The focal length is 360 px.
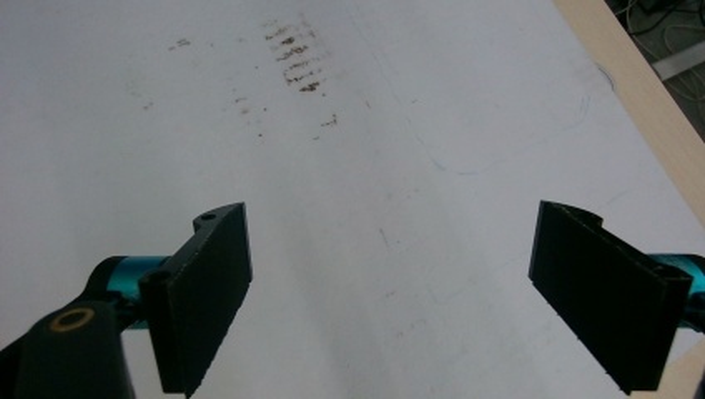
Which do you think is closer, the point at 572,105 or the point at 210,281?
the point at 210,281

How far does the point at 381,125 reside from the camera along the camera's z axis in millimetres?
289

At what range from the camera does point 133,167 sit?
0.247 metres

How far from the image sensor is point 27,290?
21.8 cm

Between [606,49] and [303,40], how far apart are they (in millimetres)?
304

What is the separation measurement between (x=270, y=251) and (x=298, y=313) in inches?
1.79

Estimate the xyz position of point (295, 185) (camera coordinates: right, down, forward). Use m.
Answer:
(-0.041, -0.010, 0.263)

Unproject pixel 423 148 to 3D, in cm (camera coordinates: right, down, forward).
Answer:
(5.7, -4.0, 29.0)

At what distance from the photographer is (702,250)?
1.021ft

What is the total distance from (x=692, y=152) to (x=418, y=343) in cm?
32.9

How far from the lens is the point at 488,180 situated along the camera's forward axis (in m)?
0.292

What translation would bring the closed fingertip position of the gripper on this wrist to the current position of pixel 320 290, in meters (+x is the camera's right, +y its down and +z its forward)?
(-0.031, 0.056, 0.134)

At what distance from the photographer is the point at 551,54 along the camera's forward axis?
0.341 metres

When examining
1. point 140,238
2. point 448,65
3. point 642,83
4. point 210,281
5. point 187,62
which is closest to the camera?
point 210,281

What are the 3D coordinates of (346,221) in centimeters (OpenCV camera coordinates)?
(-0.4, 1.7, 26.2)

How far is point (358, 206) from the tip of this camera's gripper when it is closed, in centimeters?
15.5

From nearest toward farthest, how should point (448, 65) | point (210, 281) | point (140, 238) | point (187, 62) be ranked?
point (210, 281)
point (140, 238)
point (187, 62)
point (448, 65)

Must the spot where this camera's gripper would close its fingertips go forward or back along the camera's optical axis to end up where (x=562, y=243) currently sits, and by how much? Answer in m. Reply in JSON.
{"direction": "back", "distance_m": 0.022}

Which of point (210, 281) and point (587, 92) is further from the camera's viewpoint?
point (587, 92)

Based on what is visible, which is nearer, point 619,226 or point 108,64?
point 108,64

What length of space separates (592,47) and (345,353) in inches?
14.70

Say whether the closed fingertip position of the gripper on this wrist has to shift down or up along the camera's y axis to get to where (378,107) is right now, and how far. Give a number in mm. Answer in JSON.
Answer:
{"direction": "up", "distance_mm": 81}

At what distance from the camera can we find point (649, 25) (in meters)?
1.402

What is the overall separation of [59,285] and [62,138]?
3.88 inches

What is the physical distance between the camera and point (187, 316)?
0.224 ft

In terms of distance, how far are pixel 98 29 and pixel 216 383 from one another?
269mm

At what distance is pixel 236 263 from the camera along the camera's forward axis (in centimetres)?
9.5
